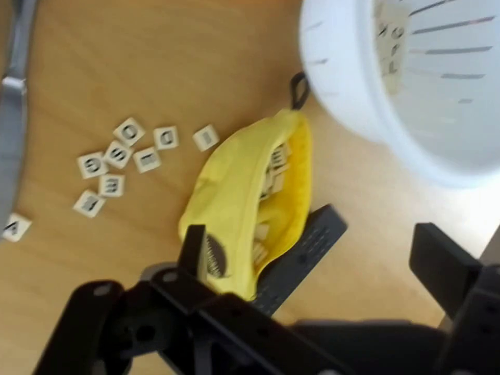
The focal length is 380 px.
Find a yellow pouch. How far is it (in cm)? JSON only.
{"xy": [226, 197], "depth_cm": 34.4}
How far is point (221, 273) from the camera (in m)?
0.360
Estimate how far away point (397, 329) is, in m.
0.094
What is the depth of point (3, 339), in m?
0.317
